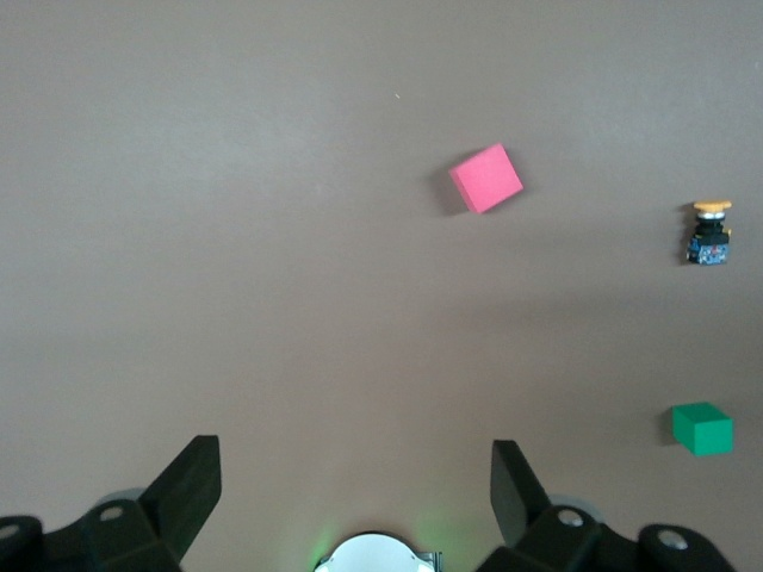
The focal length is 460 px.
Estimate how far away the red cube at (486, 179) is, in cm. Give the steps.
Real size: about 6.4 cm
Endpoints: (473, 155), (499, 203)
Size in pixels = sqrt((499 - 473)^2 + (203 - 155)^2) = 55 px
Depth = focal length * real size / size in pixels = 460 * 6.4 / 55 = 53.5 cm
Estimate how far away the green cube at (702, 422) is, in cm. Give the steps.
Real size: about 7.0 cm
Endpoints: (701, 403), (704, 455)
Size in pixels = sqrt((704 - 701)^2 + (455 - 403)^2) = 52 px
Depth = focal length * real size / size in pixels = 460 * 7.0 / 52 = 61.9 cm
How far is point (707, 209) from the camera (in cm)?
56.8
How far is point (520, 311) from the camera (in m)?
0.63
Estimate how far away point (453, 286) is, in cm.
62.4
